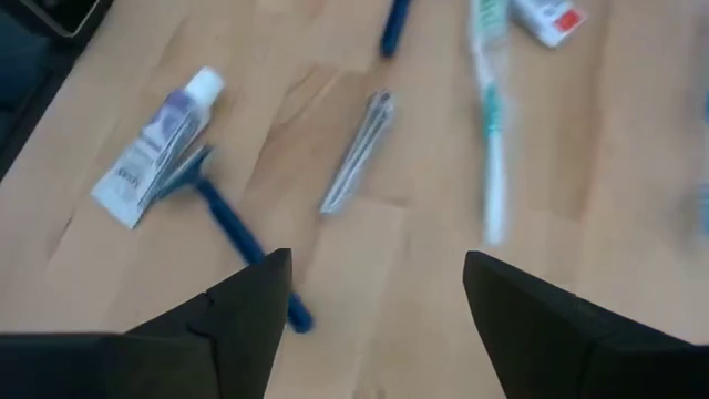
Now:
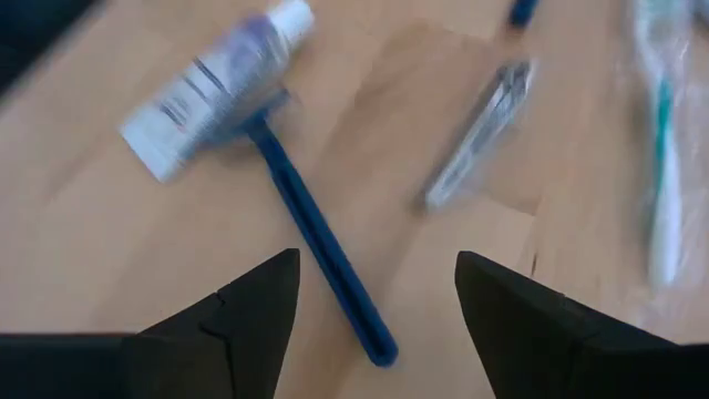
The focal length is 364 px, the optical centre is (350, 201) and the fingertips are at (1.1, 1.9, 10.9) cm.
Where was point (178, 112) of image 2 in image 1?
[132, 175]
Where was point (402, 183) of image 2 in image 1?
[309, 197]
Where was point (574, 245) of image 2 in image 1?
[434, 226]
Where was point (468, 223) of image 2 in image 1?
[359, 222]
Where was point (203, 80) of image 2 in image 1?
[147, 147]
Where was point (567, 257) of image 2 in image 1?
[430, 236]
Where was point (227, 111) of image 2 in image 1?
[169, 167]
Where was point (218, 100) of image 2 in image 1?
[160, 160]
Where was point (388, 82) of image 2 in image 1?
[291, 119]
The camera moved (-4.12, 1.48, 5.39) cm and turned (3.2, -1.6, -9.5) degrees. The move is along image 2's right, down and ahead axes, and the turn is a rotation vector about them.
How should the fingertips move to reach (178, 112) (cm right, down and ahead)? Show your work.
Same point in image 1: (132, 175)
Lens distortion: small
Corrected for the turn = (132, 175) rotated by (-3.2, 1.6, 9.5) degrees = (152, 162)
Shift in y = 162 - 112 = 50 px
Pixels from centre = 162 - 201 = -39 px
Depth = (focal length · move down - pixels from centre · move ahead) / shift = (364 · 1.48 - (-39) · 5.39) / 50 = (538.72 - (-210.21)) / 50 = 748.93 / 50 = 15.0 cm
Right of the camera = (x - centre x) · depth / focal length = (178 - 350) · 15.0 / 364 = -7.1 cm
Down from the camera = (y - centre y) · depth / focal length = (112 - 201) · 15.0 / 364 = -3.7 cm
From the fingertips = (right, down, depth) - fingertips = (-7.1, -3.7, 15.0) - (1.1, 1.9, 10.9) = (-8.2, -5.6, 4.1) cm
Would the fingertips close on that exact spot? no
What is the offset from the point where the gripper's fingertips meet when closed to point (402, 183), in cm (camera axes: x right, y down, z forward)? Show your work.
Same point in image 1: (309, 197)
Lens distortion: small
Corrected for the turn = (309, 197) rotated by (-3.2, 1.6, 9.5) degrees = (319, 211)
Shift in x = 319 - 402 = -83 px
Pixels from centre = 319 - 350 = -31 px
Depth = (focal length · move right - pixels from centre · move ahead) / shift = (364 · (-4.12) - (-31) · 5.39) / (-83) = (-1499.68 - (-167.09)) / (-83) = -1332.59 / (-83) = 16.1 cm
Right of the camera = (x - centre x) · depth / focal length = (402 - 350) · 16.1 / 364 = 2.3 cm
Down from the camera = (y - centre y) · depth / focal length = (183 - 201) · 16.1 / 364 = -0.8 cm
From the fingertips = (right, down, depth) - fingertips = (2.3, -0.8, 16.1) - (1.1, 1.9, 10.9) = (1.2, -2.7, 5.2) cm
Would the fingertips close on that exact spot? no
